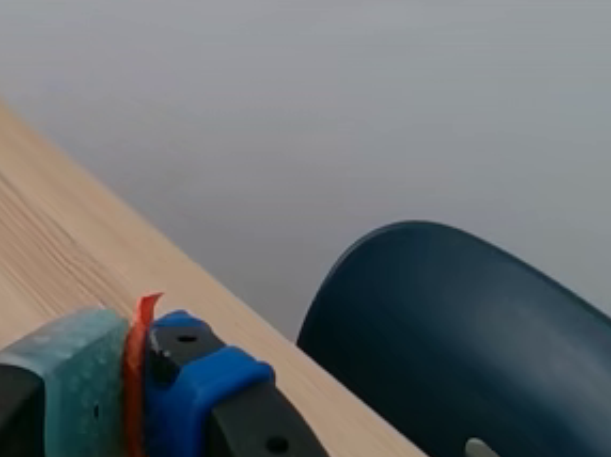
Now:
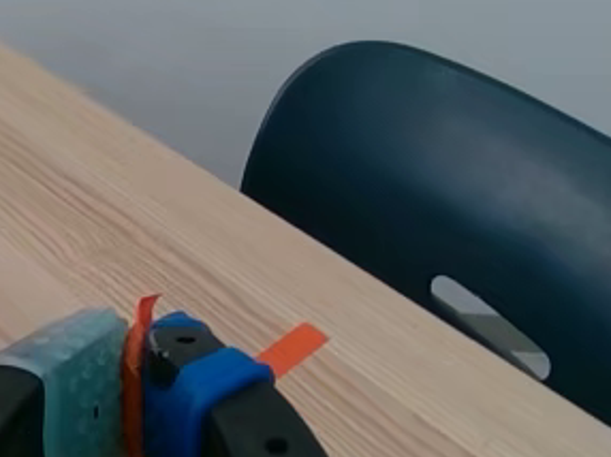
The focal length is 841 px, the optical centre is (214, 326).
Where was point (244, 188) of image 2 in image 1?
[299, 343]
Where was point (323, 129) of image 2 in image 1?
[378, 295]
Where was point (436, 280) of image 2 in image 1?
[470, 443]
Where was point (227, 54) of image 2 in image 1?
[302, 192]
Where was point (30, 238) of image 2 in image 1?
hidden
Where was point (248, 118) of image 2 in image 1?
[316, 250]
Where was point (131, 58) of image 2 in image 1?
[213, 187]
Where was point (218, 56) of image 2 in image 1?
[294, 193]
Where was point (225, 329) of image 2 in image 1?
out of view
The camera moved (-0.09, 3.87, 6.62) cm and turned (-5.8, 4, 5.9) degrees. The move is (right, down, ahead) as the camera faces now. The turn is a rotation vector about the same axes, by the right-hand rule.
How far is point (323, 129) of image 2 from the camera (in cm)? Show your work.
Same point in image 1: (378, 295)
Lens distortion: small
Corrected for the turn = (378, 295) rotated by (5.8, -4, -5.9) degrees = (311, 196)
Parallax in y = 196 − 129 = 67 px
Pixels from centre = 196 − 326 = -130 px
Depth = (focal length × move down − pixels from centre × move ahead) / parallax = (841 × 3.87 − (-130) × 6.62) / 67 = (3254.67 − (-860.6)) / 67 = 4115.27 / 67 = 61.4 cm
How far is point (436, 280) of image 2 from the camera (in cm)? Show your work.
Same point in image 1: (470, 443)
Lens distortion: small
Corrected for the turn = (470, 443) rotated by (5.8, -4, -5.9) degrees = (412, 333)
Parallax in y = 333 − 280 = 53 px
Pixels from centre = 333 − 326 = 7 px
Depth = (focal length × move down − pixels from centre × move ahead) / parallax = (841 × 3.87 − 7 × 6.62) / 53 = (3254.67 − 46.34) / 53 = 3208.33 / 53 = 60.5 cm
